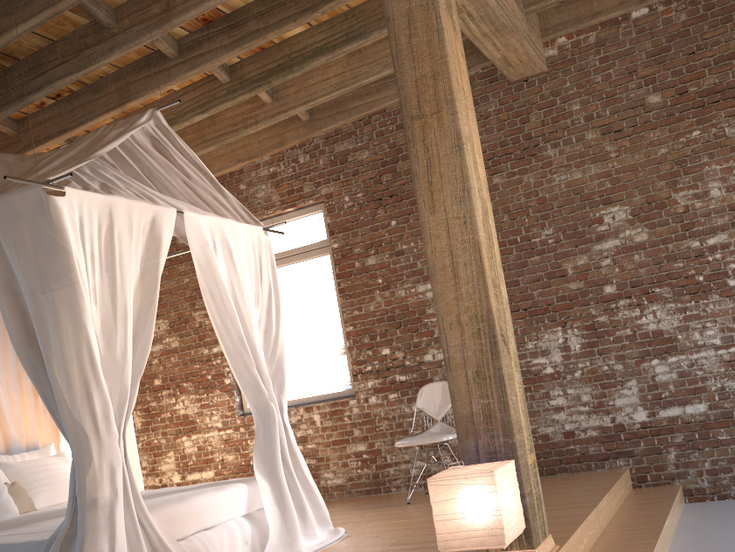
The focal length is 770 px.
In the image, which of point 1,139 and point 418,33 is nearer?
point 418,33

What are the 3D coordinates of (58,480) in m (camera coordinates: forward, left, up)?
(5.53, 2.23, -1.48)

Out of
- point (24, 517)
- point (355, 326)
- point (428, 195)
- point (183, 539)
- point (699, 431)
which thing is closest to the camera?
point (428, 195)

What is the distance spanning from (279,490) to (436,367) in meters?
2.21

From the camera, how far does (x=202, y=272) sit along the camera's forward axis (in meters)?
4.53

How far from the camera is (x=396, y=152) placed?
676 centimetres

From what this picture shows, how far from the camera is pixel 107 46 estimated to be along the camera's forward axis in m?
5.03

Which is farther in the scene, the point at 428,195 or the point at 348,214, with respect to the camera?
the point at 348,214

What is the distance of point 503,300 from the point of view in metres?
3.75

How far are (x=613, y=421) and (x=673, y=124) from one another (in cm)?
225

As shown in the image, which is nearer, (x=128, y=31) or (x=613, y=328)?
(x=128, y=31)

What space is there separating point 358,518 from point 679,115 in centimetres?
379

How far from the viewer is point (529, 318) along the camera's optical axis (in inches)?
242

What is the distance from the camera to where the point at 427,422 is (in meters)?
6.27

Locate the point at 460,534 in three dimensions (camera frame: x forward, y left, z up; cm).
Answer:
(319, -40, -110)

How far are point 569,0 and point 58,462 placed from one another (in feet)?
17.1

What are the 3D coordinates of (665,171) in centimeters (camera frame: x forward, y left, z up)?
(576, -221, 77)

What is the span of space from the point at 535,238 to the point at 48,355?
387cm

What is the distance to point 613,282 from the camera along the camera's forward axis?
5.87 meters

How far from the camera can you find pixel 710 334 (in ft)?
18.2

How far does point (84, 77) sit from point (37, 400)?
2.45 metres

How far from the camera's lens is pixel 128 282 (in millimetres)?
3892

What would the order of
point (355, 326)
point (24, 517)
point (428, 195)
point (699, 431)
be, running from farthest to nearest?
point (355, 326) → point (699, 431) → point (24, 517) → point (428, 195)
